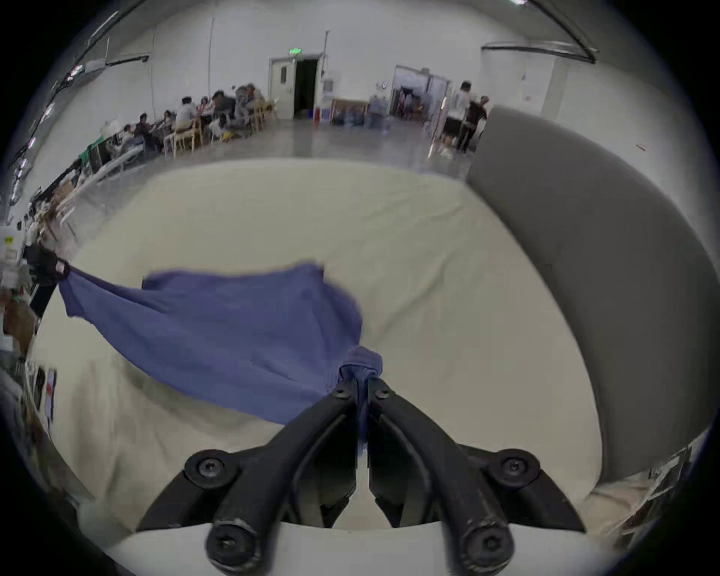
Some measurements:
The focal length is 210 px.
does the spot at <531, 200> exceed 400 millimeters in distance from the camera Yes.
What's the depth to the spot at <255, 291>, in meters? The camera is 0.360 meters from the spot at <255, 291>.
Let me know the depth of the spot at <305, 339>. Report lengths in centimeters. The camera is 30.2 centimeters from the spot at <305, 339>.
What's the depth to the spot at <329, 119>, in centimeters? The camera is 465.8 centimeters from the spot at <329, 119>.
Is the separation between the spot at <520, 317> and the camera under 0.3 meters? No.
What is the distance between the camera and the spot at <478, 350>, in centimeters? It's roughly 36.2 centimeters from the lens.
